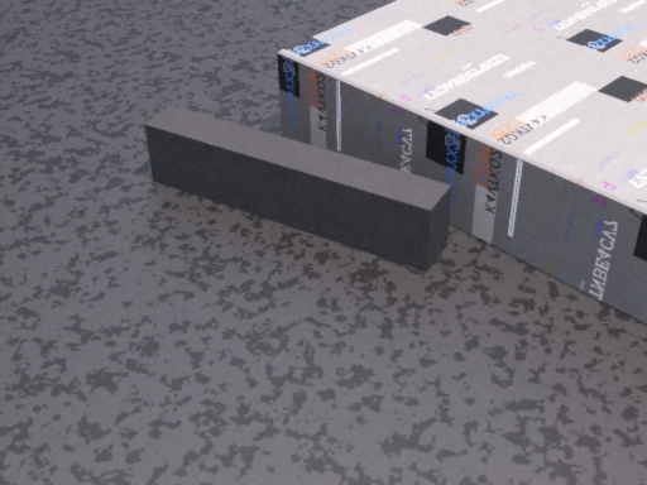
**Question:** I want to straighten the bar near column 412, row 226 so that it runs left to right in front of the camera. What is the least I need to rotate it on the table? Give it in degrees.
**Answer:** 30

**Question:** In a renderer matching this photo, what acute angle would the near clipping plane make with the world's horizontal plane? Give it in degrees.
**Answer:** 53

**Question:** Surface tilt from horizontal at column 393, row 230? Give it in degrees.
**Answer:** 90

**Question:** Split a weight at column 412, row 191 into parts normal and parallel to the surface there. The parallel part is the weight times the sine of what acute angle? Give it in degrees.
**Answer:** 0

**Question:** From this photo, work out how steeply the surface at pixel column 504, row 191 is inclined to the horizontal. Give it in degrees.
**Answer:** 90

